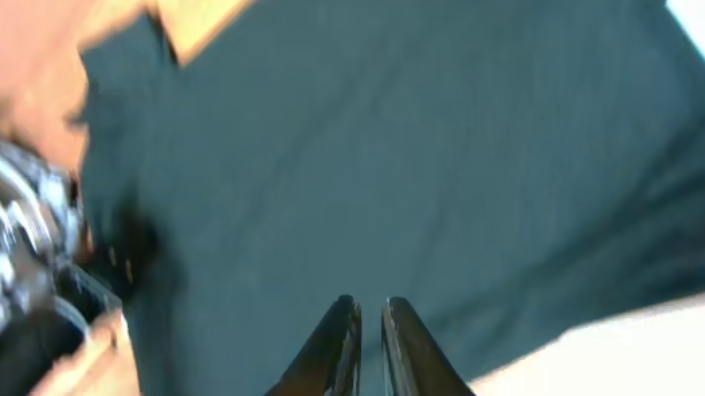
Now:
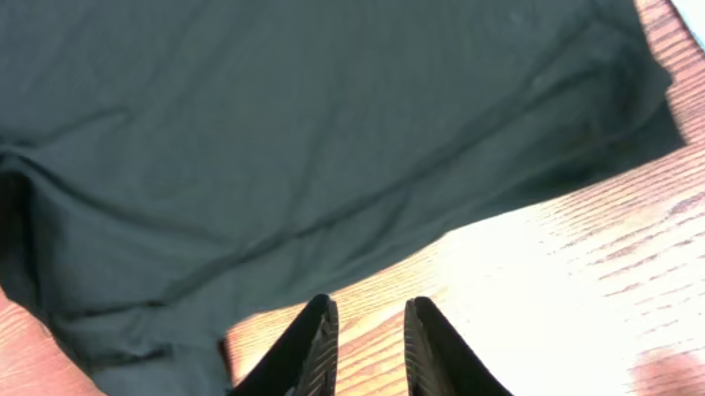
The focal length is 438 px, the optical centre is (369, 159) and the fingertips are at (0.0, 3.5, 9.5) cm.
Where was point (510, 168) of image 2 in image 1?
[634, 268]
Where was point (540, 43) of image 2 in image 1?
[650, 148]
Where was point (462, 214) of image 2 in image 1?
[587, 309]
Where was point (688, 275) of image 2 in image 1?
out of view
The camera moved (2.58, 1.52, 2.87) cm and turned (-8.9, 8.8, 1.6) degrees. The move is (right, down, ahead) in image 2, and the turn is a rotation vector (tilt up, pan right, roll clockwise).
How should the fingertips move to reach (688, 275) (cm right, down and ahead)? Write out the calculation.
In image 1: out of view, so can't triangulate
Estimated depth ≈ 24.1 cm
Right of the camera ≈ 17.8 cm
Down from the camera ≈ 6.5 cm
Offset = (right, down, depth) - fingertips = (17.8, 6.5, 24.1) - (0.0, 3.5, 9.5) = (17.8, 3.0, 14.6) cm
Between the fingers? no
